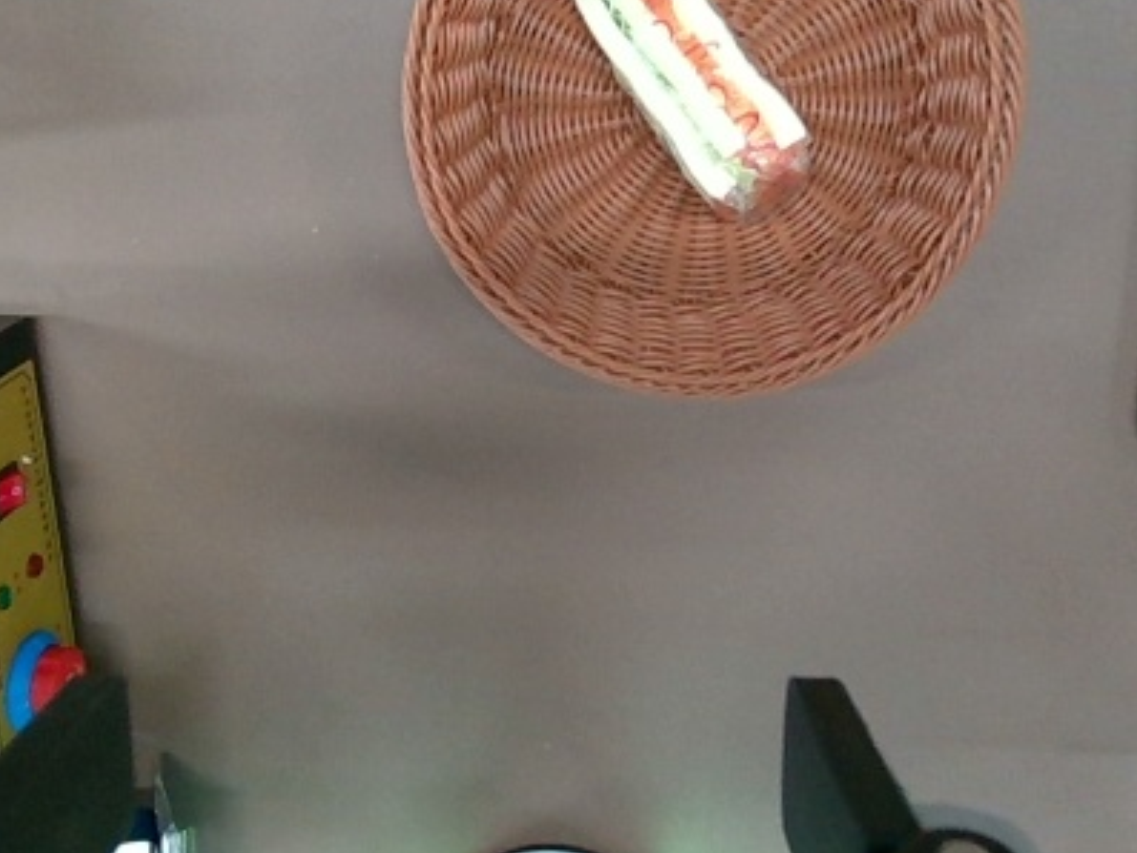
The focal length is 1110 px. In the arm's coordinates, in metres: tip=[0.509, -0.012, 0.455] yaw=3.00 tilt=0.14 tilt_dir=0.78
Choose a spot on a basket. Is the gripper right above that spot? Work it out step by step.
Basket: pixel (514, 210)
Where the gripper would land: (590, 208)
Offset right in the picture ≈ -0.040 m
Offset up in the picture ≈ -0.001 m
Picture right, in the arm's axes = (cos(yaw), sin(yaw)) = (cos(3.00), sin(3.00)) = (-0.990, 0.141)
Picture up, in the arm's axes = (-sin(yaw), cos(yaw)) = (-0.141, -0.990)
Move = offset right × picture right + offset up × picture up = -0.040 × (-0.990, 0.141) + (-0.001) × (-0.141, -0.990) = (0.040, -0.005) m
New position = tip + move = (0.509, -0.012) + (0.040, -0.005) = (0.549, -0.017) m
Distance to move = √(0.040² + (-0.005)²) = 0.040 m
Lined up (within 0.02 m)? 0.040 ≥ 0.02, so no
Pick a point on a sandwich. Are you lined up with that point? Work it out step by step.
Sandwich: pixel (694, 67)
Where the gripper would land: (590, 208)
Offset right in the picture ≈ 0.049 m
Offset up in the picture ≈ 0.076 m
Picture right, in the arm's axes = (cos(yaw), sin(yaw)) = (cos(3.00), sin(3.00)) = (-0.990, 0.141)
Picture up, in the arm's axes = (-sin(yaw), cos(yaw)) = (-0.141, -0.990)
Move = offset right × picture right + offset up × picture up = 0.049 × (-0.990, 0.141) + 0.076 × (-0.141, -0.990) = (-0.059, -0.068) m
New position = tip + move = (0.509, -0.012) + (-0.059, -0.068) = (0.450, -0.080) m
Distance to move = √((-0.059)² + (-0.068)²) = 0.090 m
Lined up (within 0.02 m)? 0.090 ≥ 0.02, so no
